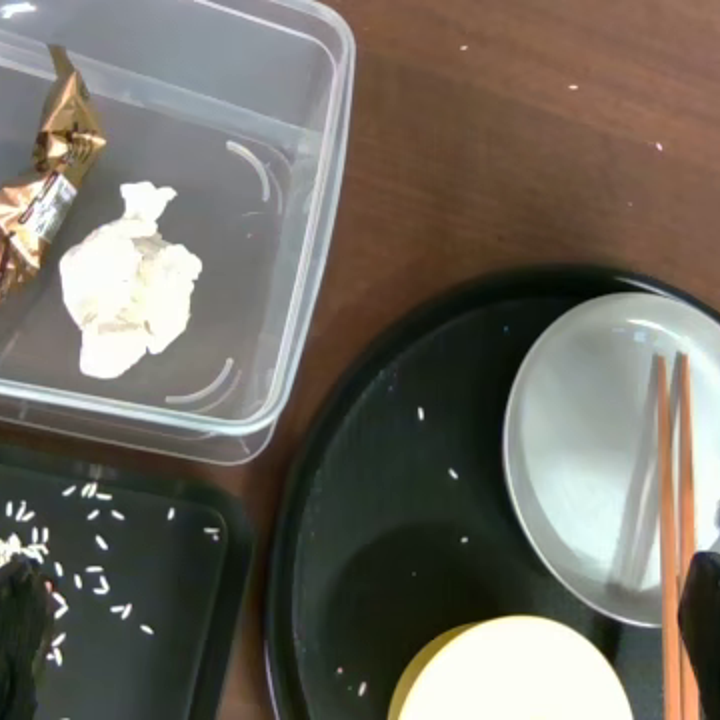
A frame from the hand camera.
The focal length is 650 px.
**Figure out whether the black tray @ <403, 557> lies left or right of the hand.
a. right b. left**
a.

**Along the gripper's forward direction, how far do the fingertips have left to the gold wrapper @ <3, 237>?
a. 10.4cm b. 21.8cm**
b.

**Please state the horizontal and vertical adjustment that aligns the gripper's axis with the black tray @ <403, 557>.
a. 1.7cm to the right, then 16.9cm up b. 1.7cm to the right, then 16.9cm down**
b.

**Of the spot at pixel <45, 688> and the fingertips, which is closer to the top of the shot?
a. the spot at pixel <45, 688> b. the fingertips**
b.

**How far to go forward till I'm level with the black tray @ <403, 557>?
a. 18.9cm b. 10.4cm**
a.

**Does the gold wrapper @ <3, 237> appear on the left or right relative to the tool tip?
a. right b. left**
b.

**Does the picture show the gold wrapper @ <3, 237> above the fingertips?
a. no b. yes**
b.

